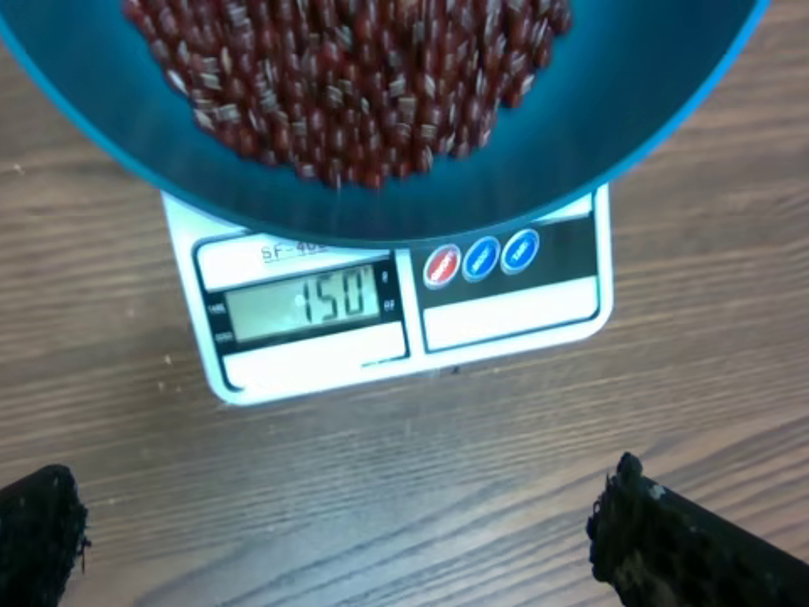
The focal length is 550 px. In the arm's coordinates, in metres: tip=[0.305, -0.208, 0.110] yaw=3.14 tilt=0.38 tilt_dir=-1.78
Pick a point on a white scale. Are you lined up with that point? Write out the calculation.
White scale: pixel (321, 317)
Where the gripper would land: (324, 372)
Offset right in the image ≈ -0.001 m
Offset up in the image ≈ 0.020 m
Image right, in the arm's axes = (cos(yaw), sin(yaw)) = (cos(3.14), sin(3.14)) = (-1.000, 0.002)
Image up, in the arm's axes = (-sin(yaw), cos(yaw)) = (-0.002, -1.000)
Move = offset right × image right + offset up × image up = -0.001 × (-1.000, 0.002) + 0.020 × (-0.002, -1.000) = (0.001, -0.020) m
Target = tip + move = (0.305, -0.208) + (0.001, -0.020) = (0.306, -0.228) m
Distance to move = √(0.001² + (-0.020)²) = 0.02002 m
Lined up (within 0.02 m)? 0.02002 ≥ 0.02, so no
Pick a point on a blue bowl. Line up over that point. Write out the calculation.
Blue bowl: pixel (646, 51)
Where the gripper would land: (324, 372)
Offset right in the image ≈ 0.074 m
Offset up in the image ≈ 0.092 m
Image right, in the arm's axes = (cos(yaw), sin(yaw)) = (cos(3.14), sin(3.14)) = (-1.000, 0.002)
Image up, in the arm's axes = (-sin(yaw), cos(yaw)) = (-0.002, -1.000)
Move = offset right × image right + offset up × image up = 0.074 × (-1.000, 0.002) + 0.092 × (-0.002, -1.000) = (-0.074, -0.092) m
Target = tip + move = (0.305, -0.208) + (-0.074, -0.092) = (0.231, -0.300) m
Distance to move = √((-0.074)² + (-0.092)²) = 0.118 m
Lined up before the move (within 0.02 m)? 0.118 ≥ 0.02, so no
